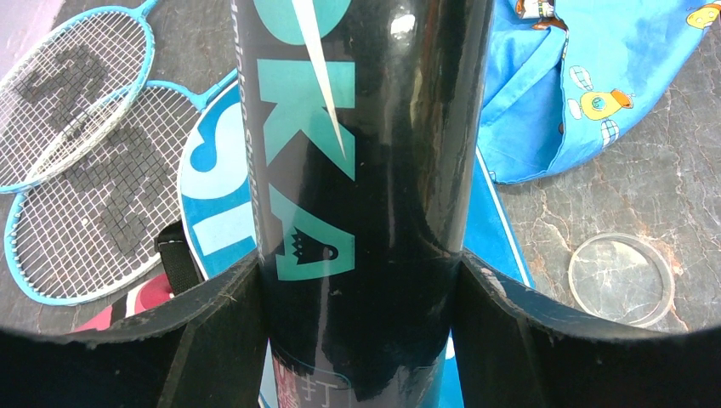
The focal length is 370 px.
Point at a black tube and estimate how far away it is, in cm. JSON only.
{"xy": [361, 183], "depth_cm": 8.1}
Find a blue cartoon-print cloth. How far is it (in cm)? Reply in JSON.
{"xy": [579, 80], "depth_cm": 27.1}
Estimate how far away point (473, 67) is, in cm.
8.0
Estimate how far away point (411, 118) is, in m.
0.076
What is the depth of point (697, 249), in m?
0.257
